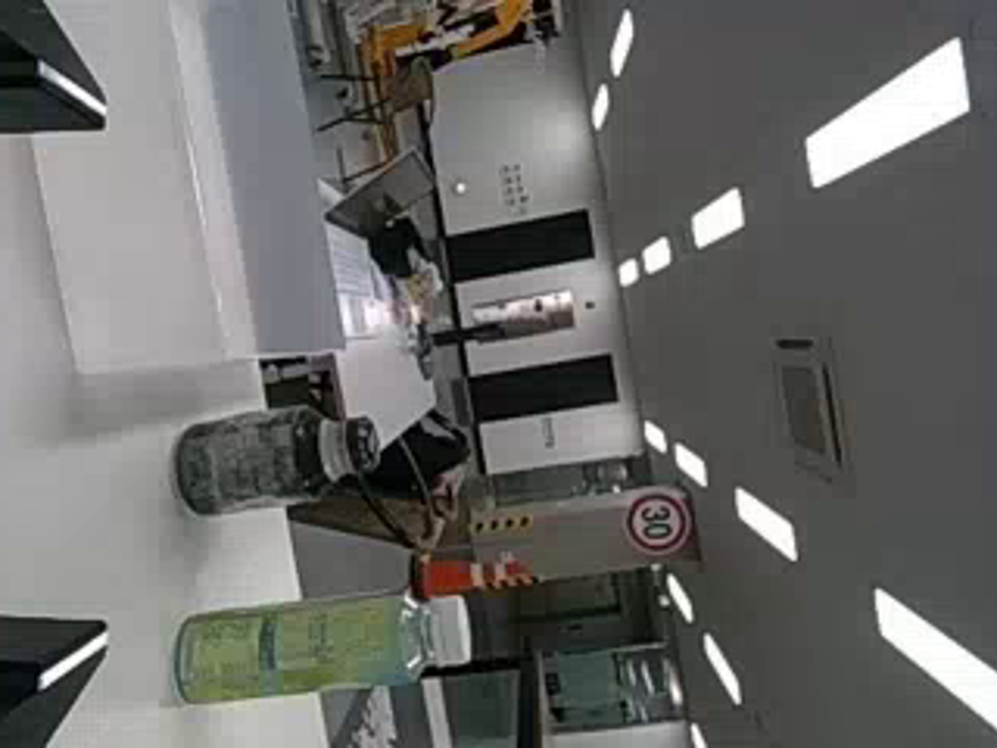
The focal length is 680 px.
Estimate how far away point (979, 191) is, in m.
2.424
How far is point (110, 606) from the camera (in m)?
0.379
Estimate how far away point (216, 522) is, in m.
0.515
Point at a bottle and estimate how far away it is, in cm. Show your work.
Pixel: (350, 643)
Endpoints: (174, 660), (469, 632)
Size in pixels = √((469 − 174)² + (660 − 632)²) = 296 px
True size ≈ 18.7 cm
Depth = focal length × true size ÷ size in pixels = 680 × 18.7 ÷ 296 = 43.0 cm
